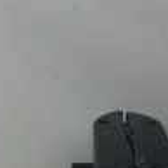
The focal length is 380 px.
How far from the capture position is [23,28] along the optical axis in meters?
0.13

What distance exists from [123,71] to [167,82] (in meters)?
0.01

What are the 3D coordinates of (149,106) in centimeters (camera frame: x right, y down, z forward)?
(2.0, 0.7, 11.6)

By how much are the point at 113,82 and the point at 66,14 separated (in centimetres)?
2.9

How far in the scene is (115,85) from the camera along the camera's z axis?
0.12m

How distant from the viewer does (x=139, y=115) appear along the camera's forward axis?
114mm

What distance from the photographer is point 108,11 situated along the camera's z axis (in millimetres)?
128

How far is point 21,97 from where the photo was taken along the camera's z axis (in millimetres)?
123

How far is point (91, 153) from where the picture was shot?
4.40 inches

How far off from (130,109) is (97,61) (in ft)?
0.06

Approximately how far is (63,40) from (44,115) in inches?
1.02

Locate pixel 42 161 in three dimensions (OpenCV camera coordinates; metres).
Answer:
(-0.013, 0.024, 0.115)

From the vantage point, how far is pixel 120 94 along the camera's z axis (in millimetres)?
118

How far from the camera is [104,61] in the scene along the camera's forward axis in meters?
0.12

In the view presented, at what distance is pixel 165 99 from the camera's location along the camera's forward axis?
116 millimetres

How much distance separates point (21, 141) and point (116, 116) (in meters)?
0.03

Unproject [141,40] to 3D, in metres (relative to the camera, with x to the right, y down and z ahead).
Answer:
(0.019, -0.014, 0.123)
